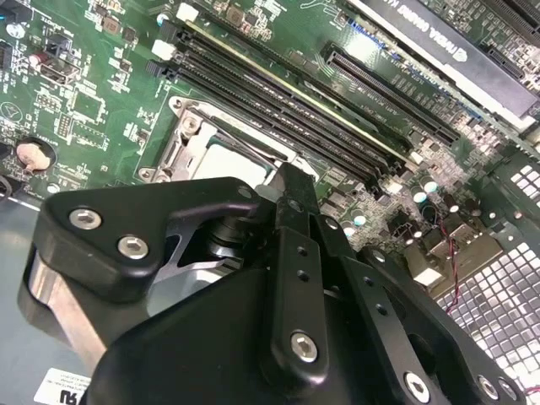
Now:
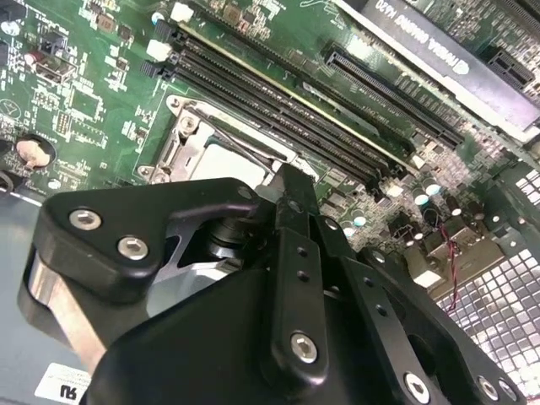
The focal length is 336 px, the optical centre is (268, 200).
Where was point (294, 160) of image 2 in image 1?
[294, 160]
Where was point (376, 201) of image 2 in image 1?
[376, 199]
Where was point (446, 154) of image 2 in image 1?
[442, 152]
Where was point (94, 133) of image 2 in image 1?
[95, 136]
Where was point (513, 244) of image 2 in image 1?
[510, 238]
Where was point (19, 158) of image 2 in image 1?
[19, 161]
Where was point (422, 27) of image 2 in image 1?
[423, 16]
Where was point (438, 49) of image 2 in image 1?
[438, 37]
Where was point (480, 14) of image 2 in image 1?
[471, 15]
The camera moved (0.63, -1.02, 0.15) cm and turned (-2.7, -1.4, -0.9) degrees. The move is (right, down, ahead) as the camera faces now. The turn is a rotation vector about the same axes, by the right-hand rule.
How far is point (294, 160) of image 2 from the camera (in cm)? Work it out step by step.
In image 1: (294, 160)
Lens distortion: small
With the camera's turn undone = (294, 160) rotated by (2.7, 1.4, 0.9) degrees = (303, 144)
Shift in y = 144 - 160 = -16 px
Pixels from centre = 144 - 200 = -56 px
Depth = (focal length * move down - pixels from centre * move ahead) / shift = (336 * (-1.02) - (-56) * 0.15) / (-16) = (-342.72 - (-8.4)) / (-16) = -334.32 / (-16) = 20.9 cm
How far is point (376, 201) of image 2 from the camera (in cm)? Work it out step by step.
In image 1: (376, 199)
Lens distortion: small
With the camera's turn undone = (376, 199) rotated by (2.7, 1.4, 0.9) degrees = (385, 185)
Shift in y = 185 - 201 = -16 px
Pixels from centre = 185 - 200 = -15 px
Depth = (focal length * move down - pixels from centre * move ahead) / shift = (336 * (-1.02) - (-15) * 0.15) / (-16) = (-342.72 - (-2.25)) / (-16) = -340.47 / (-16) = 21.3 cm
